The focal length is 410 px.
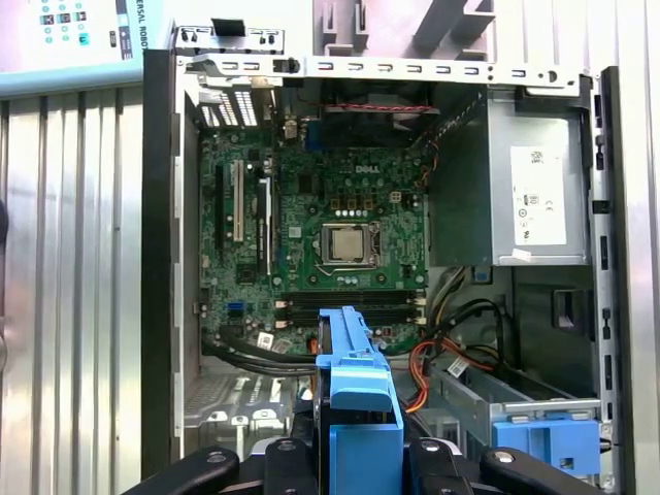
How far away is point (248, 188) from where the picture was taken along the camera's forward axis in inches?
17.05

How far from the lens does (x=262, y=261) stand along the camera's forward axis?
14.50 inches

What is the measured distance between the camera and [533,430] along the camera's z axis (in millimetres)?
301

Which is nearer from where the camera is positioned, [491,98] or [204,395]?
[491,98]

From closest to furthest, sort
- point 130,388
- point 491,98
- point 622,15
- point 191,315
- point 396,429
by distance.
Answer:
point 396,429, point 491,98, point 191,315, point 130,388, point 622,15

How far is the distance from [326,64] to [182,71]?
0.104 meters

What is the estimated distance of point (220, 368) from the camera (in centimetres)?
43.2

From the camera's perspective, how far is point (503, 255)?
315 mm

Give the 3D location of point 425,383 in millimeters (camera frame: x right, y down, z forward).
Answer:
(92, 126, 393)

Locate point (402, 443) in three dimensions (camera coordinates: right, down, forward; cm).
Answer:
(2.0, 5.3, 11.3)

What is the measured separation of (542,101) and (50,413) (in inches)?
21.92

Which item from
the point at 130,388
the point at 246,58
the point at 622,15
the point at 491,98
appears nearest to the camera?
the point at 246,58

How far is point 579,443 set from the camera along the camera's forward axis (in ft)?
0.986

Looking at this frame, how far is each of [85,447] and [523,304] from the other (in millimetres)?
498

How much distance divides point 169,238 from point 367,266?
22.4 cm

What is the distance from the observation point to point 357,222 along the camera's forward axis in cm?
44.7

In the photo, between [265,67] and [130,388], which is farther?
[130,388]

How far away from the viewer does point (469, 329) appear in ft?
1.522

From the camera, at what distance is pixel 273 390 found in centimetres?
37.3

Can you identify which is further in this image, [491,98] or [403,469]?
[491,98]

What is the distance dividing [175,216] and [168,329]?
0.078 meters

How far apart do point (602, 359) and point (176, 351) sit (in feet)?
1.037

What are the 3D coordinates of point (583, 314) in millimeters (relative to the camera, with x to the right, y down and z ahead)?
(199, 48, 317)
